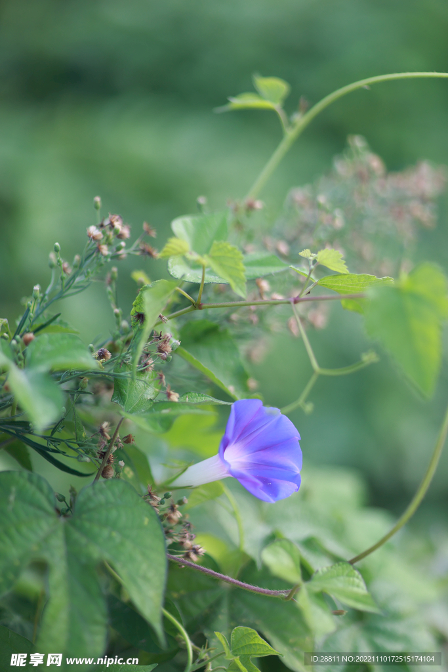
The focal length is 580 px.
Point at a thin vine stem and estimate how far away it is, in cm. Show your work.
Position in the image: (258, 304)
Opposite edges: (156, 322), (363, 294)
Size in the image = √((363 − 156)² + (322 − 294)²) = 209 px
True size ≈ 8.7 cm
Depth = focal length × true size ÷ size in the image = 580 × 8.7 ÷ 209 = 24.1 cm
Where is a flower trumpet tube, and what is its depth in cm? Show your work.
Position in the image: (254, 453)
Opposite edges: (172, 483), (298, 440)
Size in the image = √((298 − 172)² + (483 − 440)²) = 133 px
True size ≈ 5.6 cm
Depth = focal length × true size ÷ size in the image = 580 × 5.6 ÷ 133 = 24.4 cm
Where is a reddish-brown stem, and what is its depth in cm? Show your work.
Position in the image: (229, 579)
Opposite edges: (166, 556), (286, 596)
Size in the image = √((286 − 166)² + (596 − 556)²) = 126 px
True size ≈ 5.0 cm
Depth = focal length × true size ÷ size in the image = 580 × 5.0 ÷ 126 = 23.0 cm
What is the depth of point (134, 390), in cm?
23.0
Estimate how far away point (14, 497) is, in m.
0.203
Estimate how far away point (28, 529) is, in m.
0.199
